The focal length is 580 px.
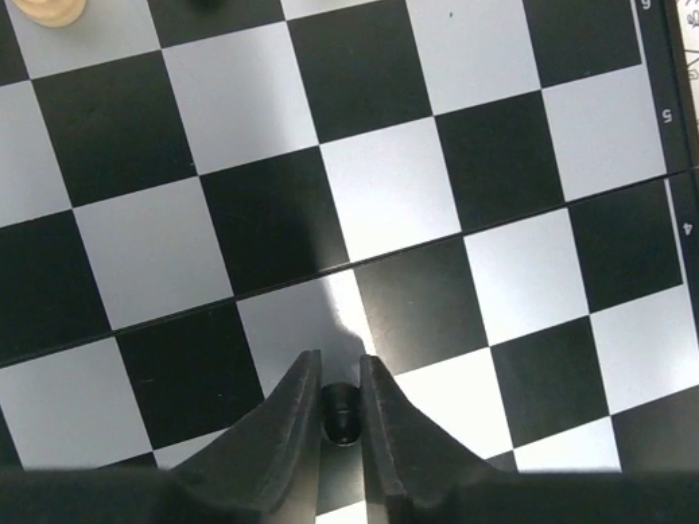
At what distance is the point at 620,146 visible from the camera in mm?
165

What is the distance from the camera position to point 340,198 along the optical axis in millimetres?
153

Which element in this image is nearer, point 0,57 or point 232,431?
point 232,431

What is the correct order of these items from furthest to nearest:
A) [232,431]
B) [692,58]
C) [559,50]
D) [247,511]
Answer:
[692,58], [559,50], [232,431], [247,511]

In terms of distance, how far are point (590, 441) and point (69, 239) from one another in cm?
15.4

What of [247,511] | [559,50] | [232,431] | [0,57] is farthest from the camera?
[559,50]

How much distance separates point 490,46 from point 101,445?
14.6 centimetres

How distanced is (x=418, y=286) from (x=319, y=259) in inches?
1.09

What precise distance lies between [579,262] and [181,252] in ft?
0.360

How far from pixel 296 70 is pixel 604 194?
0.092 meters

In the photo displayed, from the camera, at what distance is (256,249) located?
150 millimetres

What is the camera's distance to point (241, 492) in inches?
2.56

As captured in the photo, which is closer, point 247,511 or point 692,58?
point 247,511

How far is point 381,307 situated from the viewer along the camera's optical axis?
6.14 inches

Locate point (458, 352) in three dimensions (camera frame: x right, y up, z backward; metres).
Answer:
(0.030, -0.025, -0.160)

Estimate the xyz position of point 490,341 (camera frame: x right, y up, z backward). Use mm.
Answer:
(40, -22, -161)

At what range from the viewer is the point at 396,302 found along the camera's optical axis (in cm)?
15.7

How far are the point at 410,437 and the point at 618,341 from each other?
10.6 cm

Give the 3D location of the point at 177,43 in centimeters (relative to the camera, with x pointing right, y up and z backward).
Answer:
(-4.2, 5.3, -14.5)

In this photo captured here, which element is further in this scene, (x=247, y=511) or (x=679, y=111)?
(x=679, y=111)

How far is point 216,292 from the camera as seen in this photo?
0.489ft

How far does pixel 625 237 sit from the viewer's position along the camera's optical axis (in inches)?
6.55

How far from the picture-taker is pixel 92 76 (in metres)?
0.142
